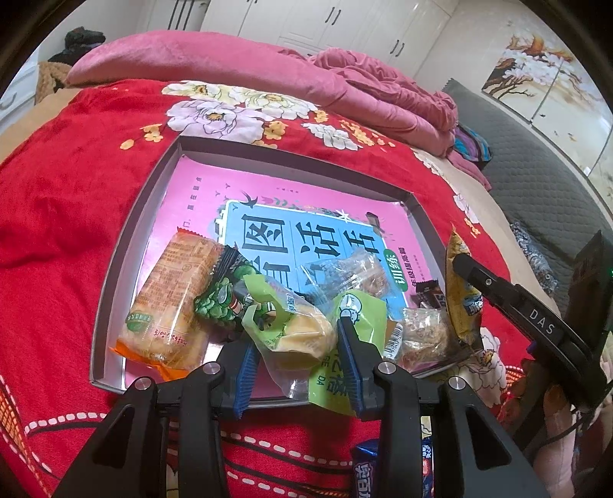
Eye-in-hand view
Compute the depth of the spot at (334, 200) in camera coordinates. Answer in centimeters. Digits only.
26.2

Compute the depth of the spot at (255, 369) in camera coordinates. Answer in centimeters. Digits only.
9.5

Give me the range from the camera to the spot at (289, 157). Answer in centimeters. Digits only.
24.2

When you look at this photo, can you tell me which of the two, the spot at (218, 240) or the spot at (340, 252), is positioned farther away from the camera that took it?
spot at (340, 252)

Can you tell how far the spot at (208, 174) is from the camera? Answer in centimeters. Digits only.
21.1

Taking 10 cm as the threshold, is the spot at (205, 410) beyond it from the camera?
No

